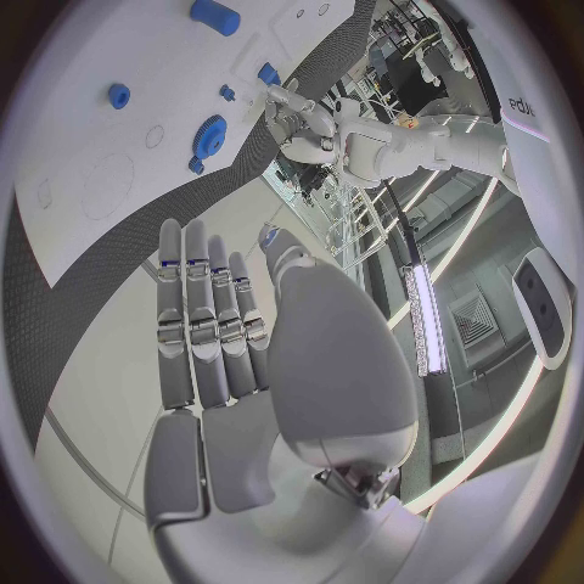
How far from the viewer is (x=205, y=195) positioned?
36.4 centimetres

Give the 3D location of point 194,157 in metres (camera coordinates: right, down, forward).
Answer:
(-0.145, -0.169, 0.202)

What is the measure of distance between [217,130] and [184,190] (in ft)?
0.405

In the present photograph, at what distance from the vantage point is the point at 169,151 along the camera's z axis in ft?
0.487

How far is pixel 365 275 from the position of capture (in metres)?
2.371

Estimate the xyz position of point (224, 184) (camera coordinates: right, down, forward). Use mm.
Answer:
(-186, -259, 435)

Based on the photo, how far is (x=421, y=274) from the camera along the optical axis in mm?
539

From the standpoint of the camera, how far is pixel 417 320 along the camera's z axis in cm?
50.2

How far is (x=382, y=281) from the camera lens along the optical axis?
220.1 centimetres

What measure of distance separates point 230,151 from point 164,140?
20.3 cm

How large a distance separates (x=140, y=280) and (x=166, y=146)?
716 millimetres

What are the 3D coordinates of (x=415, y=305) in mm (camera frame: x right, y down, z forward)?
(506, 46, 524)

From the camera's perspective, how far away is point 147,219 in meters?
0.202

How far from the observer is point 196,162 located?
20.7 centimetres

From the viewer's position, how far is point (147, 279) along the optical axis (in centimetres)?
61.9
